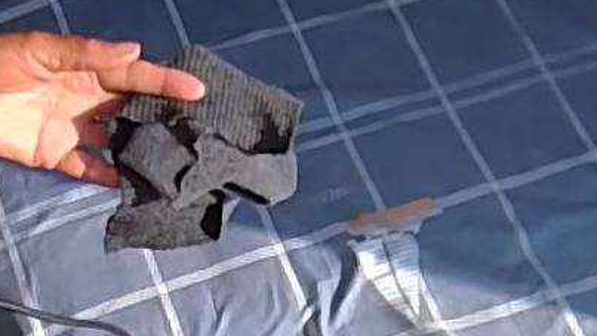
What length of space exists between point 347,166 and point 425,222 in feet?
0.324

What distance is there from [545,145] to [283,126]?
54.4cm

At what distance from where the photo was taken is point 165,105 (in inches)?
20.12

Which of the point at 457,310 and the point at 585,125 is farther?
the point at 585,125

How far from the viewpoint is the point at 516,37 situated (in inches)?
41.53

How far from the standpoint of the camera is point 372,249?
0.893 metres

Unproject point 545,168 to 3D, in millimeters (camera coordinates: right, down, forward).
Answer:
(263, 0, 985)

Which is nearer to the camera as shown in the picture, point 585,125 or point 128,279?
point 128,279

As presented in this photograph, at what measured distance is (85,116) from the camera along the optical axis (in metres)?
0.522

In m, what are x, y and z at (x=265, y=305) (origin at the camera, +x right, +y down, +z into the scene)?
(-0.033, 0.133, 0.860)

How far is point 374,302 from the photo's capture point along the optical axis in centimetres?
88.3

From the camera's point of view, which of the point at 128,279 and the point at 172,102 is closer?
the point at 172,102

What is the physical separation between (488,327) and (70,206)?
0.430 meters

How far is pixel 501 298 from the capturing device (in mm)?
908

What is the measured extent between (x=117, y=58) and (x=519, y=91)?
647 mm

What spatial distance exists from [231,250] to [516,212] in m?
0.302

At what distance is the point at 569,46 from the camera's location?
3.459ft

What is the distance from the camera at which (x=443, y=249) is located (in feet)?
3.005

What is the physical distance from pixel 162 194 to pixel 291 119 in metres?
0.090

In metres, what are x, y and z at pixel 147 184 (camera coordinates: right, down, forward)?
(-0.087, 0.009, 0.502)

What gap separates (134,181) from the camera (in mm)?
500

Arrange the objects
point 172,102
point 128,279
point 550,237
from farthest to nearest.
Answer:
point 550,237 > point 128,279 > point 172,102

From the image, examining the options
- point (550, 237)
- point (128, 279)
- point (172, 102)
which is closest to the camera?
point (172, 102)
